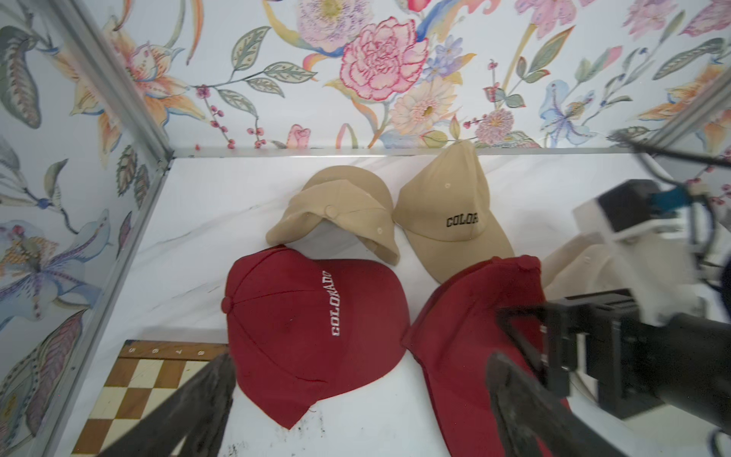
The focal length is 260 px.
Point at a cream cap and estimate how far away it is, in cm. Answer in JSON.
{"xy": [570, 265], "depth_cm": 35.9}
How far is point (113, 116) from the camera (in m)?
0.426
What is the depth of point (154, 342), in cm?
29.5
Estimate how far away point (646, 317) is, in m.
0.173
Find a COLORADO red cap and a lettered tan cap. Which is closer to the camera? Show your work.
COLORADO red cap: pixel (300, 317), depth ≈ 26.7 cm
Lettered tan cap: pixel (450, 222), depth ≈ 40.6 cm
Compare the depths: 26.7 < 40.6
Closer: COLORADO red cap
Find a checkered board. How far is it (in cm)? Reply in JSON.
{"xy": [134, 380], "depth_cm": 27.3}
